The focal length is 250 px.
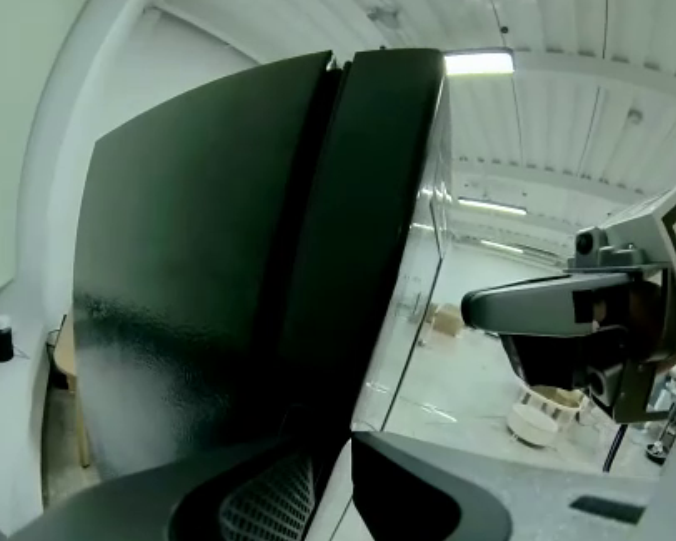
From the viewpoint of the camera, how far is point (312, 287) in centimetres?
9.6

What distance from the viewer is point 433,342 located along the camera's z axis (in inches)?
164.69

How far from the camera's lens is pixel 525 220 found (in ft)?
14.061

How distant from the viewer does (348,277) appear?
0.098m

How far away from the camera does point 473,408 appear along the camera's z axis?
77.46 inches

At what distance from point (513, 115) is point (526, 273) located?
477.5 cm

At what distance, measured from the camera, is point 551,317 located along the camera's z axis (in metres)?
0.120

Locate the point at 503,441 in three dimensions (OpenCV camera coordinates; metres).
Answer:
(1.312, 1.289, 1.466)

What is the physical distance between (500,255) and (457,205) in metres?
2.299

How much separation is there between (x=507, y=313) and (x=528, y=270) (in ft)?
23.276

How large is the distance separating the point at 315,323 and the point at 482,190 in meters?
4.841

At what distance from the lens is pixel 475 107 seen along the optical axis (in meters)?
2.243

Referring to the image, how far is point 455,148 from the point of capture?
3.178 m

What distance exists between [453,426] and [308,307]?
2.094 m

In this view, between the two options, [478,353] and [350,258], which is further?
[478,353]

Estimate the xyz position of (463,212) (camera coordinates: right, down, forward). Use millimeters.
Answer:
(2774, -1355, 5298)

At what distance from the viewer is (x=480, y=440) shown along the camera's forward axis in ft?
4.788

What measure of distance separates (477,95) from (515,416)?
2.927 meters

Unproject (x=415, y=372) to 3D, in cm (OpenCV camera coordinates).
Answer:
(86.1, 110.2, 254.8)
